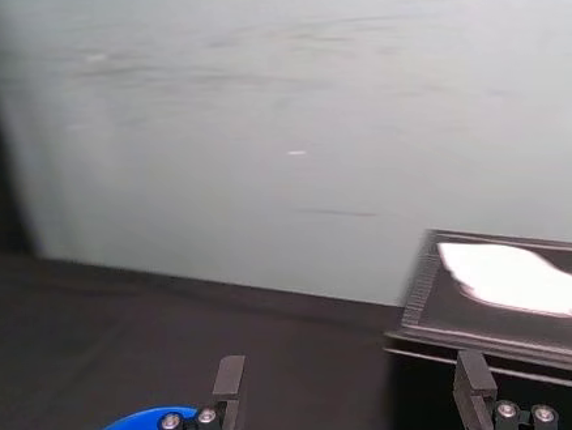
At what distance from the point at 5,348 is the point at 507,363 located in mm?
422

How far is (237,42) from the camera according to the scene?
68.9 centimetres

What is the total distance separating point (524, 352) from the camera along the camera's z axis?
257mm

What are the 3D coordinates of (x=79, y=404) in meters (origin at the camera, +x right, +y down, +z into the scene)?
(-0.156, 0.143, 0.397)

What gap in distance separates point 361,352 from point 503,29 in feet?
1.26

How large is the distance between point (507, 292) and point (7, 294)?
494mm

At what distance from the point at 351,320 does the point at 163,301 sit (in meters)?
0.19

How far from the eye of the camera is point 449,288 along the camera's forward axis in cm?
31.4

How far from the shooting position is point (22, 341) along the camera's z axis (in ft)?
1.56

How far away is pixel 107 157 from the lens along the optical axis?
87.5cm

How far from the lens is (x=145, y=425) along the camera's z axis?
0.798 feet

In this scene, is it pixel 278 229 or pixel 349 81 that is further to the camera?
pixel 278 229

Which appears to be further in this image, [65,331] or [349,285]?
[349,285]

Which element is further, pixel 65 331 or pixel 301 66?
pixel 301 66

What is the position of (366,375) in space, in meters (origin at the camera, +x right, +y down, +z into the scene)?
(0.061, 0.122, 0.386)

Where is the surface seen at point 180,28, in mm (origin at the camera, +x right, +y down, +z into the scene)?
(-144, -257, 715)

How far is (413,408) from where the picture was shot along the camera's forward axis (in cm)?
29.8

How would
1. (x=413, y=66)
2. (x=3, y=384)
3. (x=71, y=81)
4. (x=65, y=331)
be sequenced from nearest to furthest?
(x=3, y=384)
(x=65, y=331)
(x=413, y=66)
(x=71, y=81)

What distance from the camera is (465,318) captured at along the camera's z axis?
28.7 cm

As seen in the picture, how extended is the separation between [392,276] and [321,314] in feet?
1.03

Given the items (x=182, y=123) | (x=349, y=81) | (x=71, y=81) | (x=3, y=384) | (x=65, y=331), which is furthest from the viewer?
(x=71, y=81)

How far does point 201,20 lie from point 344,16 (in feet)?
0.66

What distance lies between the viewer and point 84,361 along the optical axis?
0.44 metres
